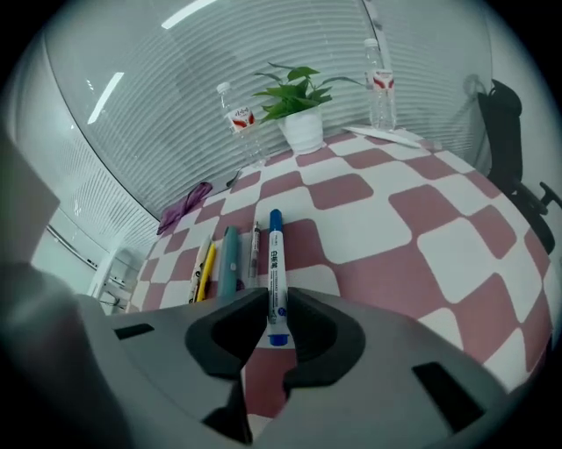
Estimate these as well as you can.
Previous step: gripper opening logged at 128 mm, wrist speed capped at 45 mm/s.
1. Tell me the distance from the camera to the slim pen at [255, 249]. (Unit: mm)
~158 millimeters
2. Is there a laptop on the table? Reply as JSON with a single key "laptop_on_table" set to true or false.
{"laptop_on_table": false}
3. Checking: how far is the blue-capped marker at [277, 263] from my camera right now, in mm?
~116 millimeters
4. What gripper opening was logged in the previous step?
128 mm
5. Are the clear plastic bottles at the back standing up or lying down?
Standing upright
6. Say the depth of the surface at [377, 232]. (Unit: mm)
~119 millimeters
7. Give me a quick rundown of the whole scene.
A gripper is over a table with a pink and white checkered cloth, with a blue and white marker between its fingers and several other pens next to it. Toward the back are a green plant in a white pot, two clear bottles with red and white labels and a bunched purple cloth. Behind the table are closed blinds, with a black chair off to the right.
